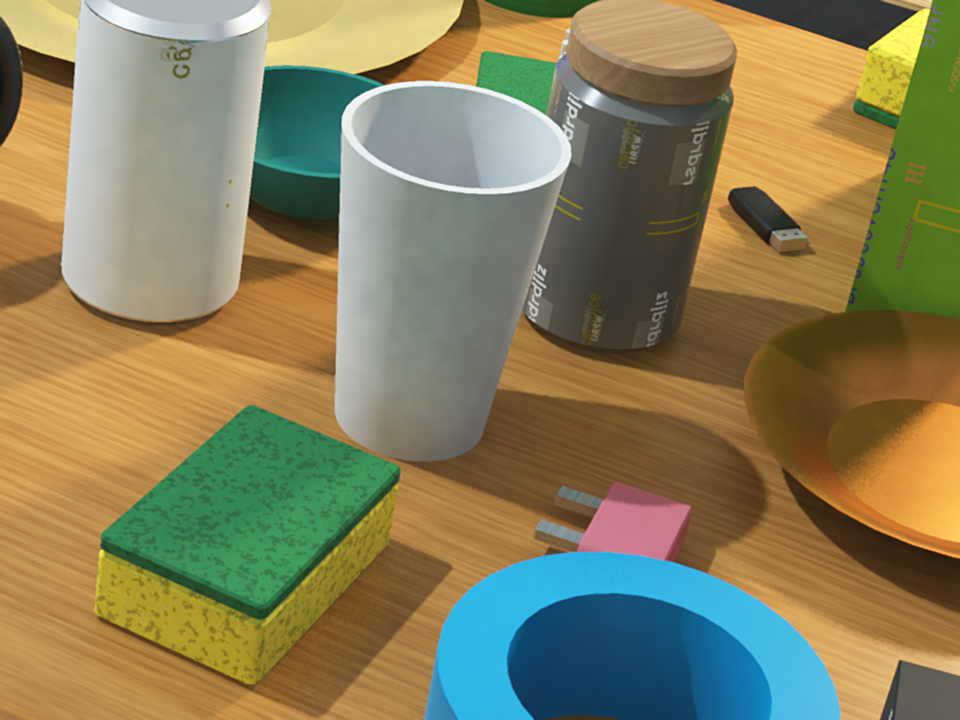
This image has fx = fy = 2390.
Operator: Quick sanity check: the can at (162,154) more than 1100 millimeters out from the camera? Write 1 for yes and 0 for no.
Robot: 0
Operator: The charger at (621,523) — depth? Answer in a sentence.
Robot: The charger at (621,523) lies at roughly 789 millimeters from the camera.
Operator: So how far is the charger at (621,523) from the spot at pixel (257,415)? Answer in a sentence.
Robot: The estimated distance from the spot at pixel (257,415) to the charger at (621,523) is 125 millimeters.
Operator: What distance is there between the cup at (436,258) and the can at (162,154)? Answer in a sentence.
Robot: The can at (162,154) lies at a distance from the cup at (436,258) of about 119 millimeters.
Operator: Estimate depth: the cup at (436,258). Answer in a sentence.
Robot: Along the camera's viewing axis, the cup at (436,258) is 772 millimeters out.
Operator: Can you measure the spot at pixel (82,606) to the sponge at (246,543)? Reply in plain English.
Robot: Straight-line distance, the spot at pixel (82,606) to the sponge at (246,543): 57 millimeters.
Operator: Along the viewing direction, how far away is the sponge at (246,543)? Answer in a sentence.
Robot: Along the camera's viewing axis, the sponge at (246,543) is 722 millimeters out.
